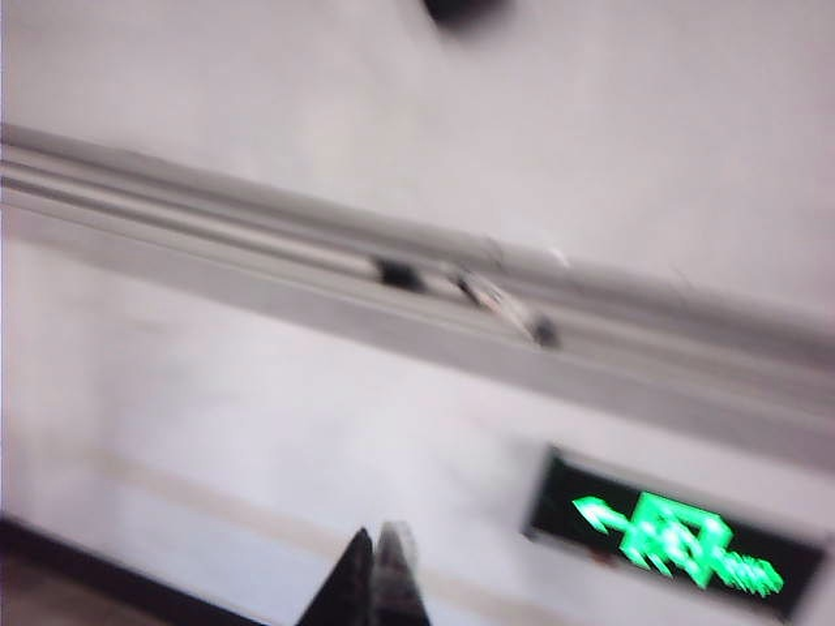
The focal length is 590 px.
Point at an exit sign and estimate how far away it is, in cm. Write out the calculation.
Position in the image: (673, 537)
Edges: (539, 493), (804, 588)
Size in pixels = √((804 − 539)² + (588 − 493)²) = 282 px
Physical size ≈ 37.7 cm
Distance from the camera = focal length × physical size ÷ size in pixels = 590 × 37.7 ÷ 282 = 78.9 cm
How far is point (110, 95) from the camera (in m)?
0.508
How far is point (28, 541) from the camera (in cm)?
119.3
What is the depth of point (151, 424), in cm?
102.4
